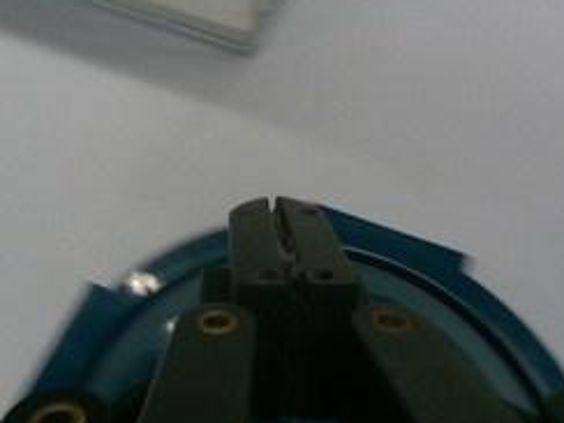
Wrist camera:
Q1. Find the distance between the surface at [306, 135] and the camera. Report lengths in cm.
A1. Approximately 26.6 cm.

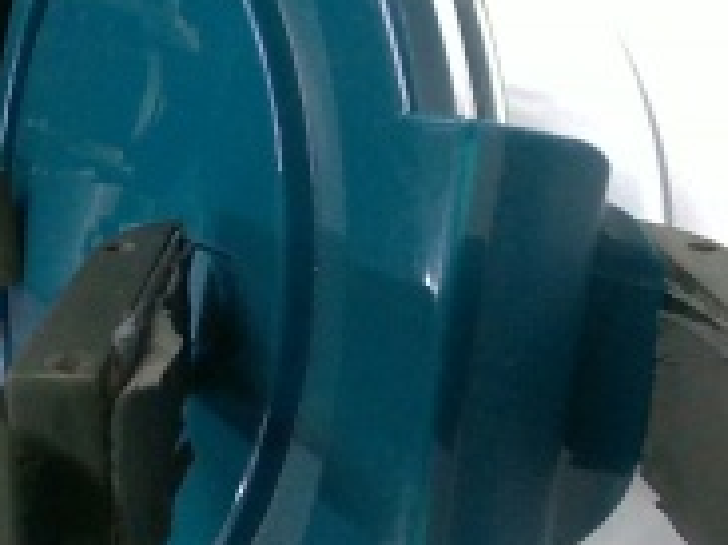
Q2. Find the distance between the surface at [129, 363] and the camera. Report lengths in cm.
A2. Approximately 7.5 cm.

